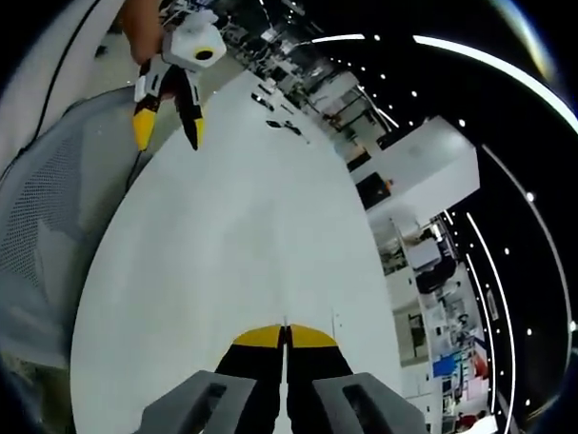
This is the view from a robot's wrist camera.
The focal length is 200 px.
Q: Estimate the distance between the camera and the surface at x=349, y=104. Use cm. Just the number.
A: 525.7
Q: closer one? the surface at x=437, y=249 / the surface at x=251, y=239
A: surface at x=251, y=239
Q: Looking at this photo, what's the depth of the surface at x=119, y=162 (cm)? Just the number.
A: 25.8
Q: More than 91 centimetres between the camera and the surface at x=197, y=152?
A: No
Q: Farther one, the surface at x=309, y=236 or the surface at x=261, y=300?
A: surface at x=309, y=236
Q: Based on this photo, what's the distance between the surface at x=437, y=249 and the surface at x=197, y=152 (cm)? Just the number.
A: 260.3
Q: Let me check the distance from the surface at x=251, y=239 to the surface at x=309, y=236. Use cm. Just the number.
A: 24.5
Q: Distance, the surface at x=349, y=104 to the surface at x=261, y=300 (cm)? Just the number.
A: 637.5
